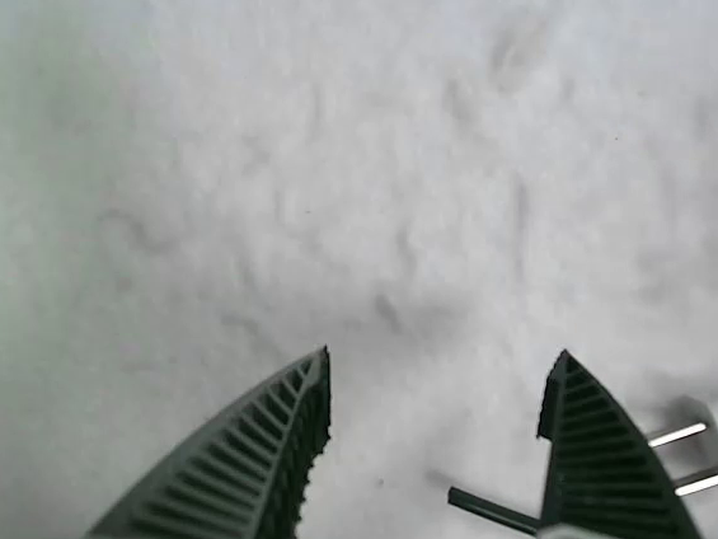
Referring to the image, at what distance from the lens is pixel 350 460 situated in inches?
5.61

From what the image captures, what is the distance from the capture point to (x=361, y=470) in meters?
0.142

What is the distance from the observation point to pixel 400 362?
14.0 centimetres

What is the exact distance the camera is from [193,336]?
0.480 feet

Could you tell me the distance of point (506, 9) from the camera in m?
0.133

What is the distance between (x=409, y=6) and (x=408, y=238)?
0.054m

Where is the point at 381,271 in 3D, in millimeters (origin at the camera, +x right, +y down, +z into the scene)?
(6, 0, 140)

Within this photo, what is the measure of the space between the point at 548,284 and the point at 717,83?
5.7 cm

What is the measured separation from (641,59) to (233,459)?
12.0cm

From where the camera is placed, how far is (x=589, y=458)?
92 mm

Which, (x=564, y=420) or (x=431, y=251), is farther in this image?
(x=431, y=251)

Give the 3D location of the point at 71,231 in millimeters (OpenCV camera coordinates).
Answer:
(-74, -10, 149)

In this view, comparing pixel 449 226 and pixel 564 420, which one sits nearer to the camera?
pixel 564 420

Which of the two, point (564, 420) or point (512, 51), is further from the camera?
point (512, 51)

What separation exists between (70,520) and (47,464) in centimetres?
1.6

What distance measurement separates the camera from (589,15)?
0.131m

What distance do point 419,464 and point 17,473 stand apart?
107mm

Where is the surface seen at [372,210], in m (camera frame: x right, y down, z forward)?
(0.003, -0.014, 0.139)

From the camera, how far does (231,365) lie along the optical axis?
0.145m

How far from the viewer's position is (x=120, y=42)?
0.475 feet

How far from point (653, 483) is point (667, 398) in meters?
0.054
